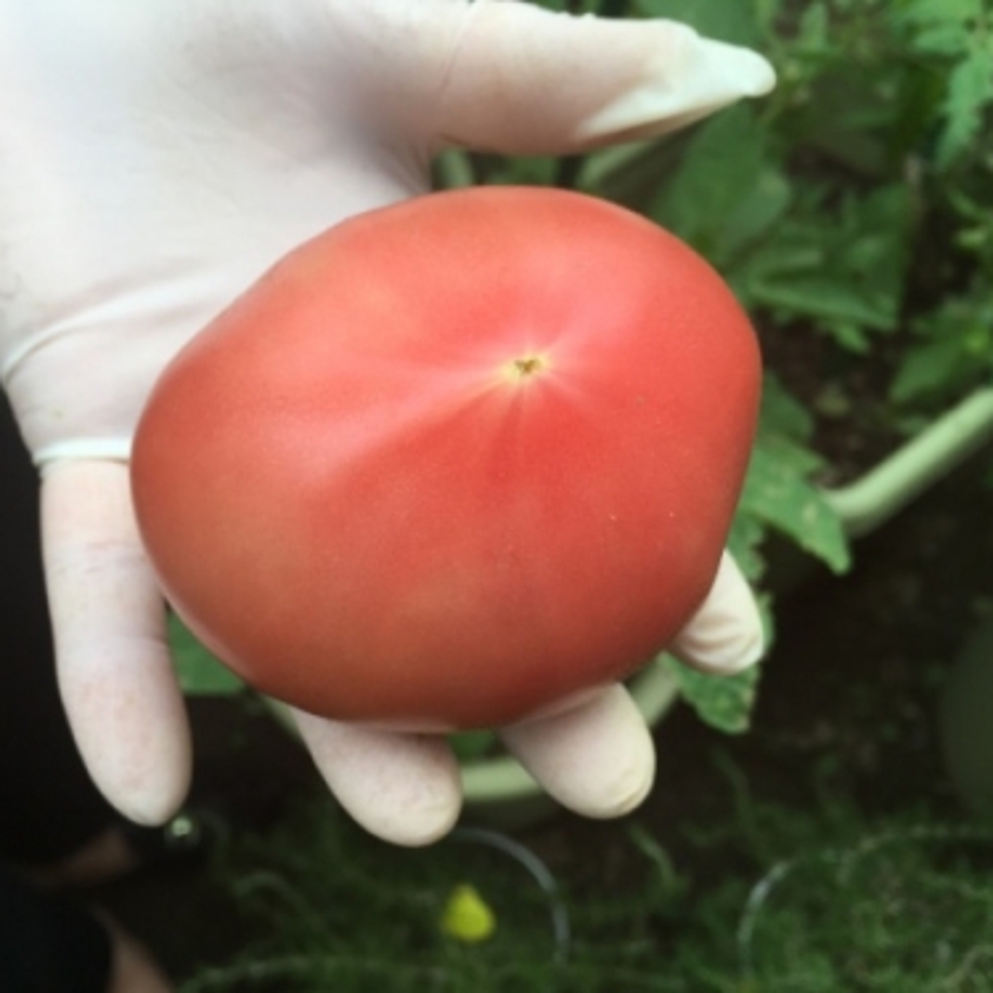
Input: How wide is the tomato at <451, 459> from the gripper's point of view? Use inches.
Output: 3.8 inches
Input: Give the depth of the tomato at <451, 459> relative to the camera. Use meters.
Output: 0.313 meters
